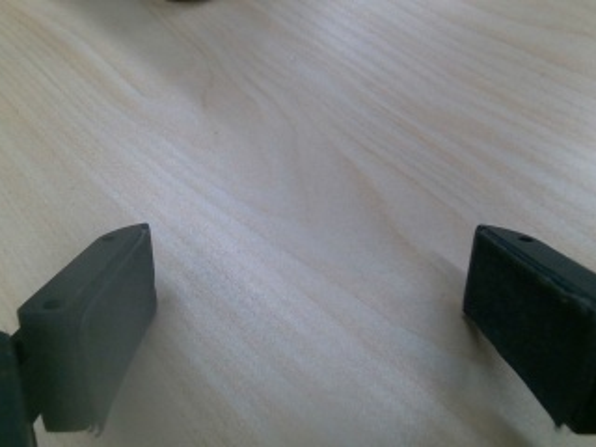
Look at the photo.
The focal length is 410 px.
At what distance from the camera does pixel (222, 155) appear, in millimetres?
125

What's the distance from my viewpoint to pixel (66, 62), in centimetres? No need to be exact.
14

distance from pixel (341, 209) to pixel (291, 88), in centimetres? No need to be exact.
5

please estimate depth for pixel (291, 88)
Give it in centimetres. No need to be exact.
14

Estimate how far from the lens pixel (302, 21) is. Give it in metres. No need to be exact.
0.16

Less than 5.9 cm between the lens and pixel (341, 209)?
No

